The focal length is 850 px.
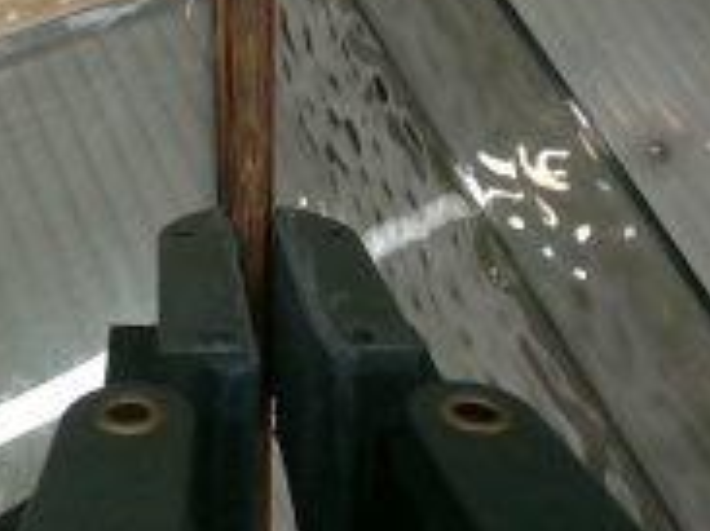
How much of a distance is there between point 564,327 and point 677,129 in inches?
5.88

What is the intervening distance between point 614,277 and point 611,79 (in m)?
0.116

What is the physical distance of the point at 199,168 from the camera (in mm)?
270

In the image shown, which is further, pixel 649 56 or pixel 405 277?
pixel 649 56

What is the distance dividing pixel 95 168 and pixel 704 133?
212 millimetres

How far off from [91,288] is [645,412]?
0.159m

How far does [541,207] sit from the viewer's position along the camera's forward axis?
248 millimetres

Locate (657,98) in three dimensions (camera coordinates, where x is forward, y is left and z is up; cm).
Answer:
(32.3, -10.5, 6.0)

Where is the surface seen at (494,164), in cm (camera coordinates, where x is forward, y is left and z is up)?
(26.0, -3.9, 3.0)

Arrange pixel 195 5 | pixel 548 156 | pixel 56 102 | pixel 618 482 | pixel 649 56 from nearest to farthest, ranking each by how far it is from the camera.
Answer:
pixel 618 482, pixel 548 156, pixel 56 102, pixel 195 5, pixel 649 56

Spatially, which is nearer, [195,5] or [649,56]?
[195,5]

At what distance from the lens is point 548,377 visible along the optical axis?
208 mm

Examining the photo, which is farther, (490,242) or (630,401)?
(630,401)

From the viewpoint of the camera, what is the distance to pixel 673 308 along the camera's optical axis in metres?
0.218

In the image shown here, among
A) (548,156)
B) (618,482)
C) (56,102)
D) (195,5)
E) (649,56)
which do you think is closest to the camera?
(618,482)

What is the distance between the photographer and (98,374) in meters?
0.241

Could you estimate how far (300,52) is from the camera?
0.257 m

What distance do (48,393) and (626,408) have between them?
0.531 feet

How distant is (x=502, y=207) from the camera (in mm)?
265

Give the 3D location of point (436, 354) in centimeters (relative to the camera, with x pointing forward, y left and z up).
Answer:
(25.5, -2.2, -2.6)

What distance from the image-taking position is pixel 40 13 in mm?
272

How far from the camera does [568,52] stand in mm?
322

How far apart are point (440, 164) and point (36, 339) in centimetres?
12.7
